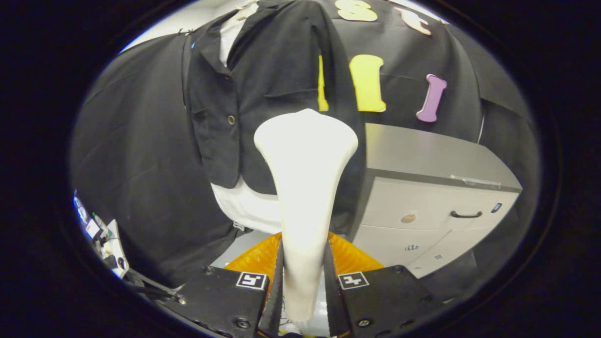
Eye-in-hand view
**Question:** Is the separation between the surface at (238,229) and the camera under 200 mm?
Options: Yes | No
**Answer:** No

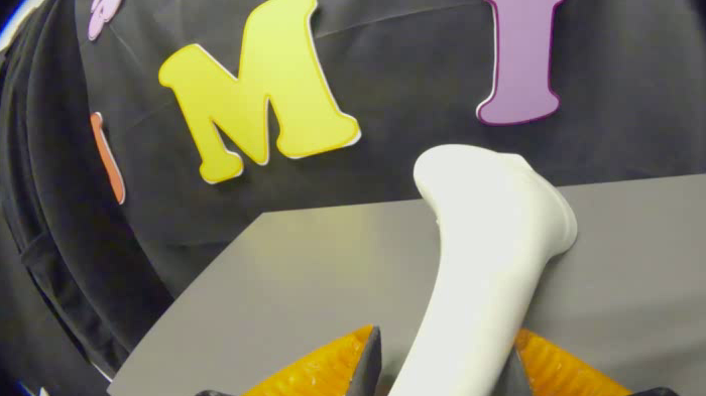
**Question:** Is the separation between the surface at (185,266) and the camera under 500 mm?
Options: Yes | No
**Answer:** No

